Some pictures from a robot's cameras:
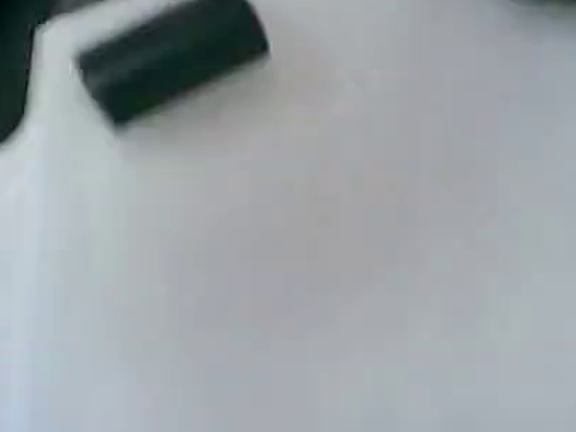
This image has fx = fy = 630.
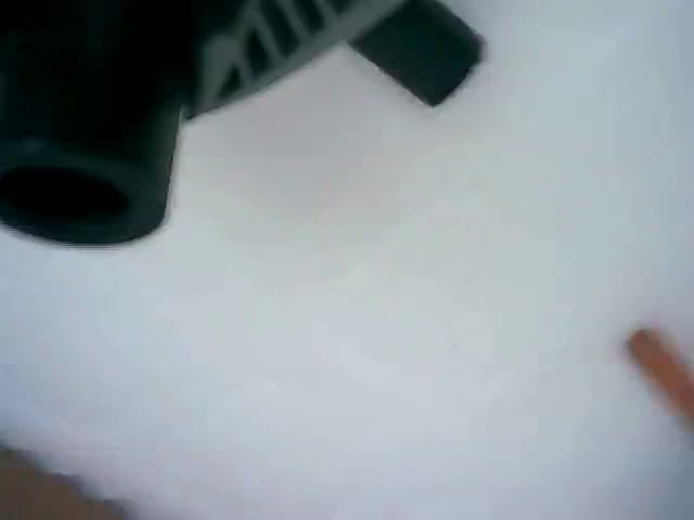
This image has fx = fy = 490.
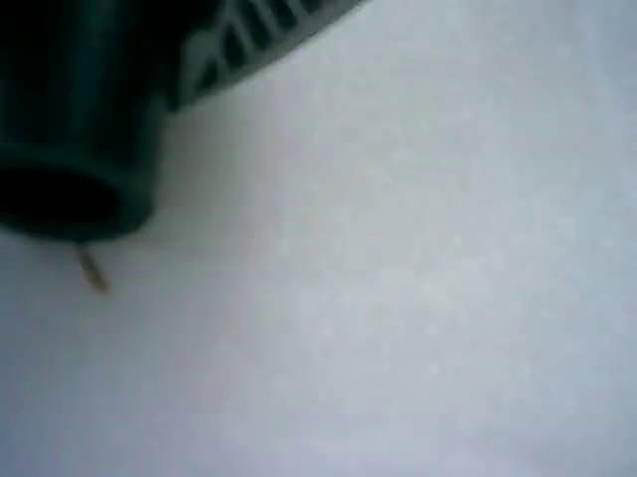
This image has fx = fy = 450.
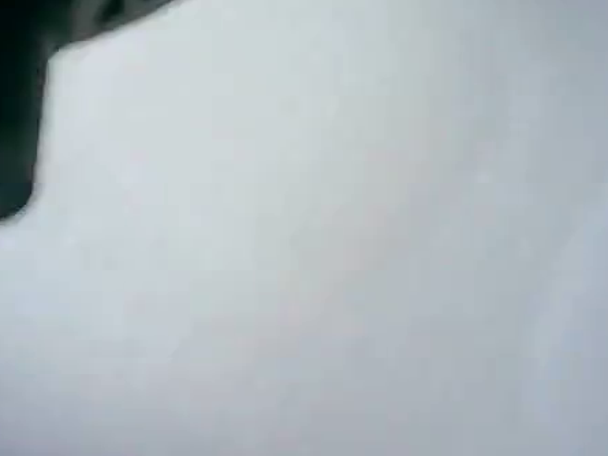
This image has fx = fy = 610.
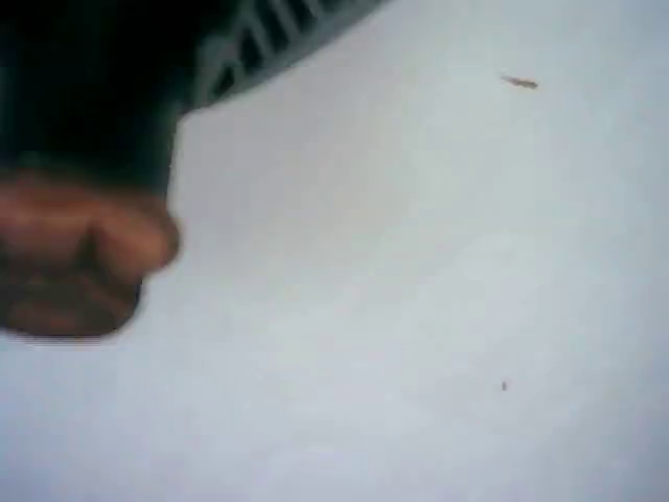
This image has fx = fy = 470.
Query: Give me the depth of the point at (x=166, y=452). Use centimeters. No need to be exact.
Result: 18
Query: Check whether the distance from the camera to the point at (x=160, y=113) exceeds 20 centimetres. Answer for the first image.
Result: yes
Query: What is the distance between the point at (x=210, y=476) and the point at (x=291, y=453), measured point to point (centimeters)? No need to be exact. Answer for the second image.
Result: 3
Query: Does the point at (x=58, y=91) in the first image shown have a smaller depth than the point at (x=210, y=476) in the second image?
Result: no
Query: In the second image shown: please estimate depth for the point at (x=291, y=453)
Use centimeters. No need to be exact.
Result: 22
